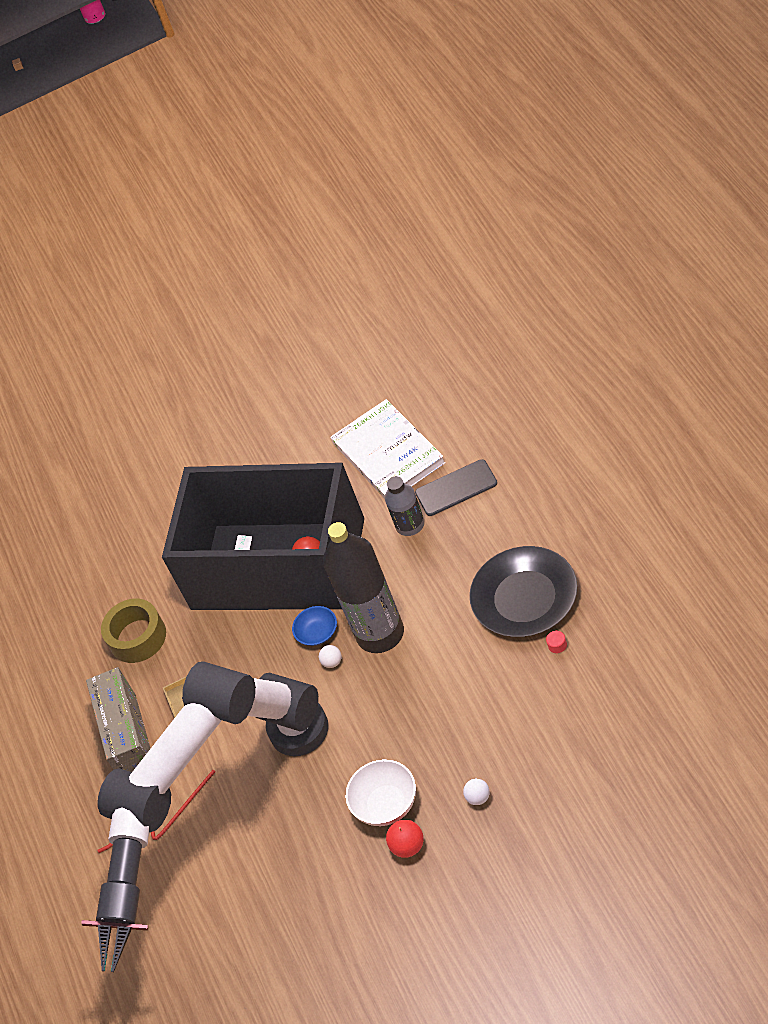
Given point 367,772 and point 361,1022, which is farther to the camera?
point 367,772

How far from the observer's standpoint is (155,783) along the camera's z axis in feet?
9.770

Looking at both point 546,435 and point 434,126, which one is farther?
point 434,126

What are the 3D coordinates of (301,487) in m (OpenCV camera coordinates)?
(-0.149, -0.044, 3.449)

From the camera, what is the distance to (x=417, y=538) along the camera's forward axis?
3468 millimetres

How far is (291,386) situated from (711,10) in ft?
4.210

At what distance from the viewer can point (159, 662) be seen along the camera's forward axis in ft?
11.267

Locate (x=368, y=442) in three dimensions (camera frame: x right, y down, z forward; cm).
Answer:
(-2.9, -13.1, 360.2)

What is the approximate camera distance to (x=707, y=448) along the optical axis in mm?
3441

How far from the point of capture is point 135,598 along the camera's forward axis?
139.13 inches

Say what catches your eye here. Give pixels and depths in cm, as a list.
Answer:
- ball (476, 791): 308.6 cm

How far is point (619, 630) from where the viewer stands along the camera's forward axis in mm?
3254

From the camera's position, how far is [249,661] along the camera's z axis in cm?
339.1

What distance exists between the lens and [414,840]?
305.3 cm

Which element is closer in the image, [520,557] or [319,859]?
[319,859]

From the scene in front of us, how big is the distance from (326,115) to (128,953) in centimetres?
197.0

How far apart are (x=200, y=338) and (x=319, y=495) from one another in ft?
1.975

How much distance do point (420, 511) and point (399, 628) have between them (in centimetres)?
24.5
